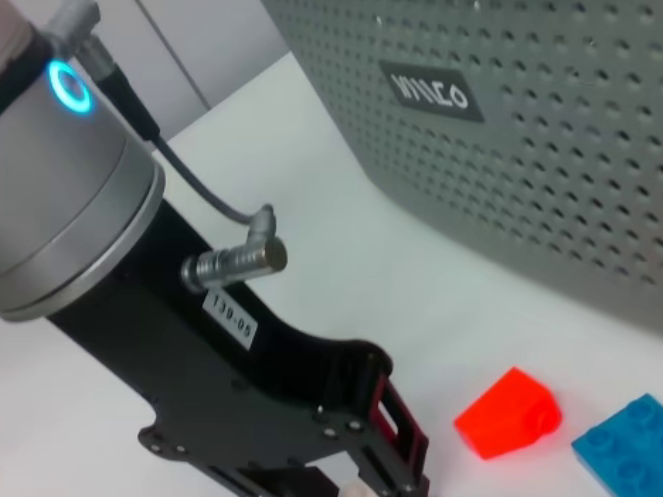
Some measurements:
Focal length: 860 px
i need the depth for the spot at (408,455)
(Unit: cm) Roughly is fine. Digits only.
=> 27
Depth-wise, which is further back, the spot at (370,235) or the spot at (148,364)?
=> spot at (370,235)
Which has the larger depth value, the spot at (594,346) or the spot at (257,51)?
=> spot at (257,51)
